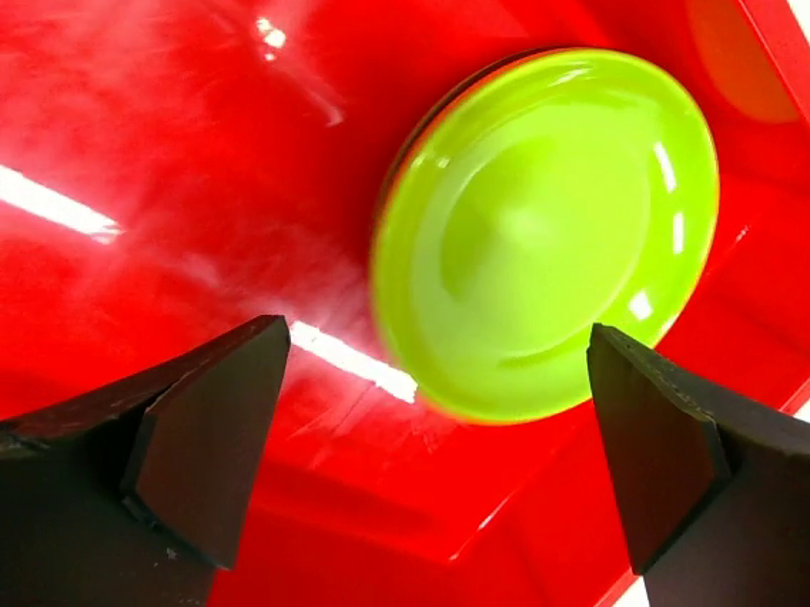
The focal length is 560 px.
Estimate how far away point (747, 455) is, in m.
0.07
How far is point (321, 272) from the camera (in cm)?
22.0
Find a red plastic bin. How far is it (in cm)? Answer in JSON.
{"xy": [217, 86], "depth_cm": 18.0}
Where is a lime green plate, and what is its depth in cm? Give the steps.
Pixel: (549, 211)
Edge pixels: (391, 351), (696, 107)
Apparent size = √((696 - 391)² + (351 - 107)²) = 391 px
Physical size ≈ 14.2 cm
Distance = focal length · physical size / apparent size = 560 · 14.2 / 391 = 20.3 cm
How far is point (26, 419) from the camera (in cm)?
8.1
